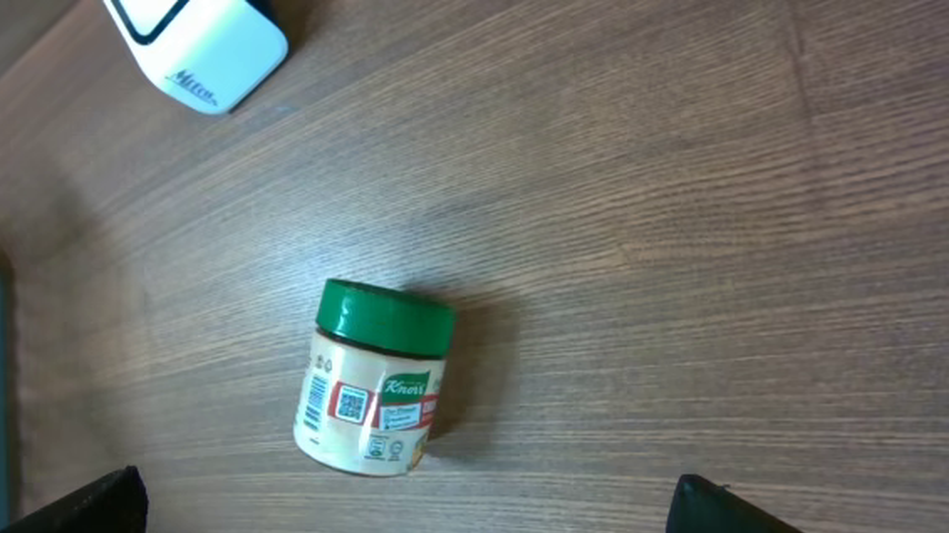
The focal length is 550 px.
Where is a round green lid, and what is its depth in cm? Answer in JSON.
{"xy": [381, 317], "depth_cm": 23.9}
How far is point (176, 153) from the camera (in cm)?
43.1
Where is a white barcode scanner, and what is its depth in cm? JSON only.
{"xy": [208, 47], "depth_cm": 34.3}
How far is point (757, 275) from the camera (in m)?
0.218
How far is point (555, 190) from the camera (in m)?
0.264
